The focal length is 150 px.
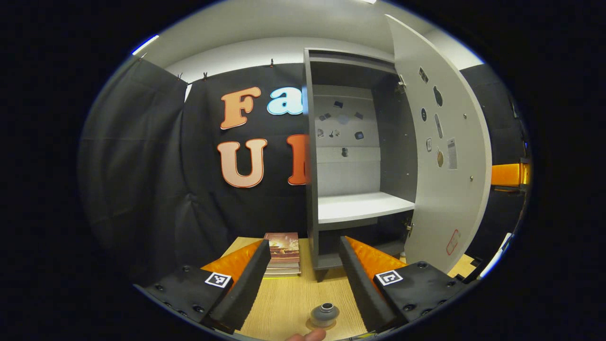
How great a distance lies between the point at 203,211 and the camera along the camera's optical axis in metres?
0.81

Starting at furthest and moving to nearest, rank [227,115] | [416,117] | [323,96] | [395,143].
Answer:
[227,115] → [323,96] → [395,143] → [416,117]

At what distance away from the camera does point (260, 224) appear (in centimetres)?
87.2

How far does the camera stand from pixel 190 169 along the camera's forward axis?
2.540 ft

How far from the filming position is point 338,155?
26.67 inches

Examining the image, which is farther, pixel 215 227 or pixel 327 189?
pixel 215 227

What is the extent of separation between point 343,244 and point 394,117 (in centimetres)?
61.4

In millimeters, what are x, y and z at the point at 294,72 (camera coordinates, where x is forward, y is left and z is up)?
(857, 56, 803)

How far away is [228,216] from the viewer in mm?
855

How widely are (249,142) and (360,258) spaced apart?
2.848 feet

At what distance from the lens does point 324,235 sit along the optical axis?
60.6 cm

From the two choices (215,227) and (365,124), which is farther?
(215,227)

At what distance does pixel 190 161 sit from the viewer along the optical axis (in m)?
0.78

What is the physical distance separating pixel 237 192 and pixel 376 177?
785 mm

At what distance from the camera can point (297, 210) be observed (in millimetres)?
859

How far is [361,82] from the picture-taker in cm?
56.6

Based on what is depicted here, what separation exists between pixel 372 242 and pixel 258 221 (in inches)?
26.19

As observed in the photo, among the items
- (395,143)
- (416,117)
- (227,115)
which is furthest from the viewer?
(227,115)

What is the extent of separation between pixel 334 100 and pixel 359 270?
76.7cm

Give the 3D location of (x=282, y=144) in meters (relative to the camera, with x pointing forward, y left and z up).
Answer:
(0.846, 0.115, 0.182)

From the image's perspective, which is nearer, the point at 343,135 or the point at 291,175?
the point at 343,135

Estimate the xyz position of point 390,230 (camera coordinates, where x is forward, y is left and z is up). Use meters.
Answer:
(0.542, -0.387, -0.291)

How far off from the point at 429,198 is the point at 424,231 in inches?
4.93
